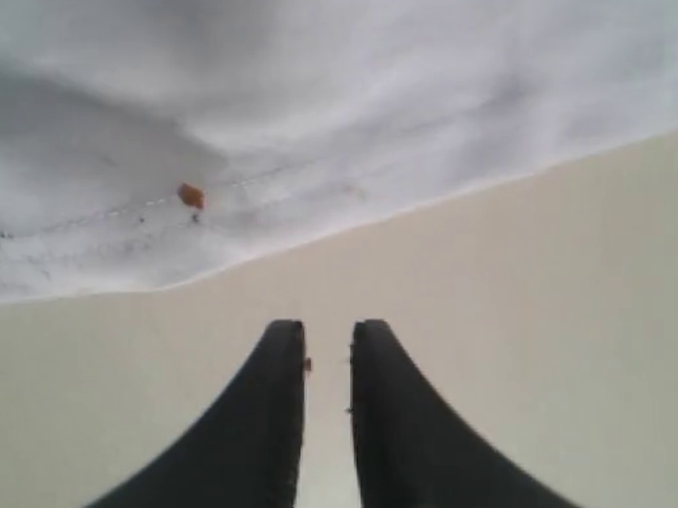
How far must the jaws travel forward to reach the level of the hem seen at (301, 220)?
About 5.4 centimetres along the axis.
